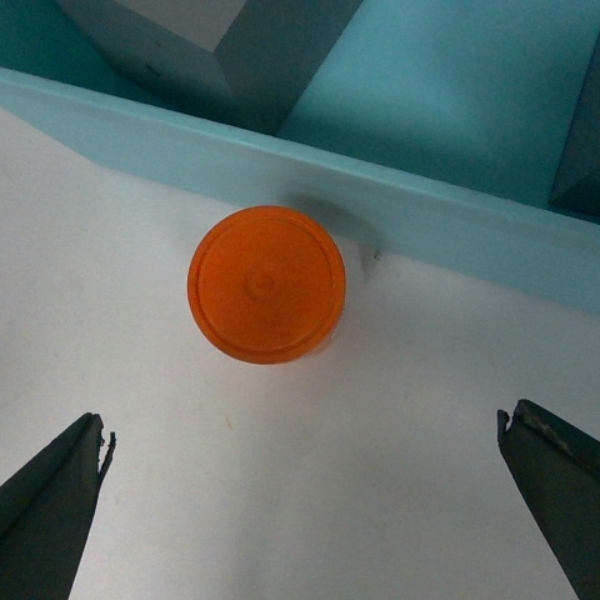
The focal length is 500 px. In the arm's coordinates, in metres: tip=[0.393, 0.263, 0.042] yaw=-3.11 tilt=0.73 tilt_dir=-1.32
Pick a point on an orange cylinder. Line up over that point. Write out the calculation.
Orange cylinder: at (265, 284)
Spot straight below the gripper: (313, 407)
Offset right in the picture ≈ -0.009 m
Offset up in the picture ≈ 0.036 m
Picture right, in the arm's axes = (cos(yaw), sin(yaw)) = (cos(-3.11), sin(-3.11)) = (-1.000, -0.032)
Picture up, in the arm's axes = (-sin(yaw), cos(yaw)) = (0.032, -1.000)
Move = offset right · picture right + offset up · picture up = -0.009 · (-1.000, -0.032) + 0.036 · (0.032, -1.000) = (0.010, -0.036) m
New position = tip + move = (0.393, 0.263) + (0.010, -0.036) = (0.403, 0.227) m
Length of the move = √(0.010² + (-0.036)²) = 0.037 m
Lined up before moving (within 0.02 m)? 0.037 ≥ 0.02, so no
